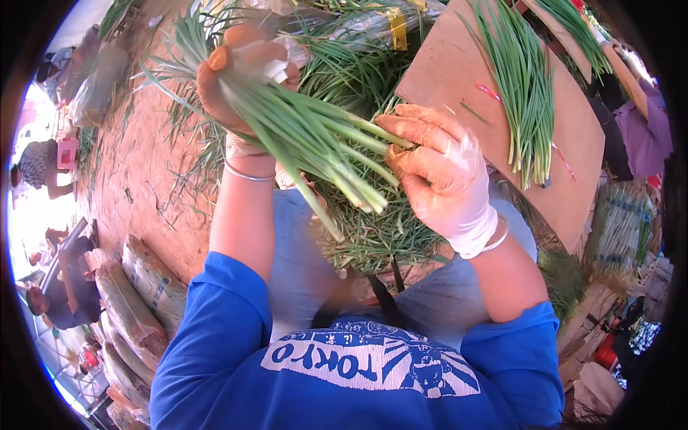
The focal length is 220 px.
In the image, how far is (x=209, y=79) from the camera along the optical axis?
0.145 meters

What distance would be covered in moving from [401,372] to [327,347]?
0.083 metres

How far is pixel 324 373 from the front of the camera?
166 millimetres

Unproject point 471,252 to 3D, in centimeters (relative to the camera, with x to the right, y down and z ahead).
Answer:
(12.0, 4.1, 18.1)

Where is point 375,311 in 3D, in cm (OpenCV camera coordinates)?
(6.2, 20.7, 40.5)

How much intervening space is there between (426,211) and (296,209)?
0.263 meters

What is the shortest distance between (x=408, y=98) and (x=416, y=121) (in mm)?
194

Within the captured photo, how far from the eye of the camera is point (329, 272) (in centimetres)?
38.5

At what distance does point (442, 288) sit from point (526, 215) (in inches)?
29.08

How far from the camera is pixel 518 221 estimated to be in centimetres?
27.8

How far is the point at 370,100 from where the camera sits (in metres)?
0.540

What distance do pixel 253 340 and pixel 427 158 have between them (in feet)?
0.788

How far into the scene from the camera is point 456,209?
154mm

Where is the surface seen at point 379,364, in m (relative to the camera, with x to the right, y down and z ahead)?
(0.035, 0.154, 0.177)

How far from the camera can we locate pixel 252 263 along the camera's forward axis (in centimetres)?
25.6

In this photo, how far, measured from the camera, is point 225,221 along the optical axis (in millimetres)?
237

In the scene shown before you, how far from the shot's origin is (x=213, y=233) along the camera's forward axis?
0.243 meters

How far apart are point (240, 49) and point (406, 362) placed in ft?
1.076
